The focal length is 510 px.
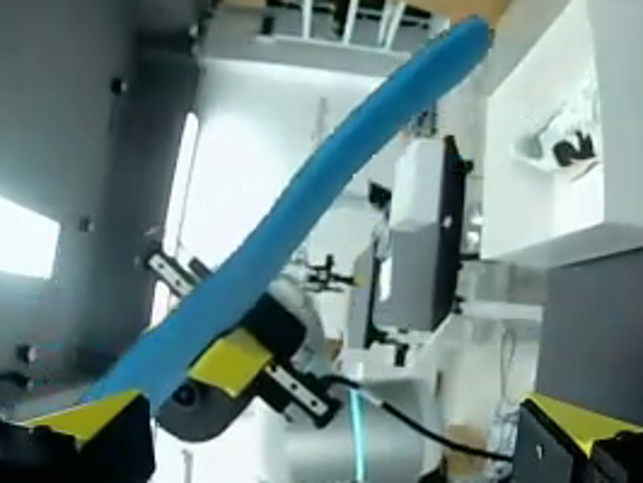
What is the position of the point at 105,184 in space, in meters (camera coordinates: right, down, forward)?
(-2.209, -0.564, 4.880)

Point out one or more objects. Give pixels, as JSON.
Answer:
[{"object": "blue insole", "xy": [310, 194]}]

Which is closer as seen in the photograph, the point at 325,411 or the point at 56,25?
the point at 325,411

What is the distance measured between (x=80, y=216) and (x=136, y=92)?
1.466 m

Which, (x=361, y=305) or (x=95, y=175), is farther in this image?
(x=95, y=175)

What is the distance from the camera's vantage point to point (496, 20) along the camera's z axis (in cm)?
346.1

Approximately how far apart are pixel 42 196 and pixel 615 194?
423.3 cm

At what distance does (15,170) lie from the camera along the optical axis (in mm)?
3332

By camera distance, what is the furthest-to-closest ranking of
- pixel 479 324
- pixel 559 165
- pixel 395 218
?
pixel 479 324, pixel 395 218, pixel 559 165

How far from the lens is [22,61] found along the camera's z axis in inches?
121.36

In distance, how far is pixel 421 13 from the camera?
4.671 metres

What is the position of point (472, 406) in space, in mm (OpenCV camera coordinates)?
(975, 1086, 3118)

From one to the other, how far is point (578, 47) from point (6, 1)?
11.385 ft

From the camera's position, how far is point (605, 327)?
0.656 metres

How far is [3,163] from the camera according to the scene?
315.6 cm

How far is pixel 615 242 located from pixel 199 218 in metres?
4.671

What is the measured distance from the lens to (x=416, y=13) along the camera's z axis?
4664mm

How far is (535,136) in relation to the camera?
0.805m
